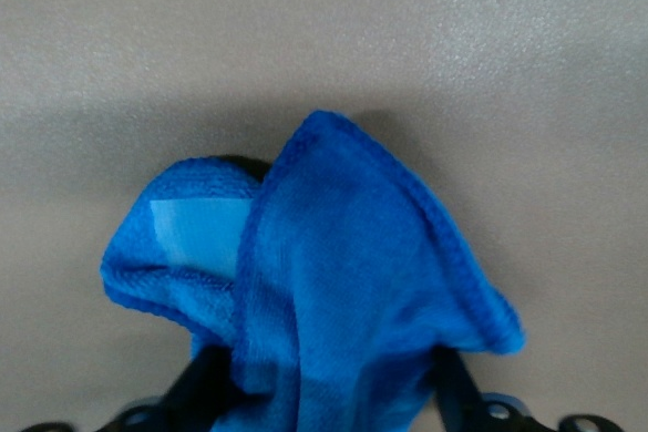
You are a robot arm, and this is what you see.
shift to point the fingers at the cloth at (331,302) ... right 0.4 cm, then up 3.9 cm
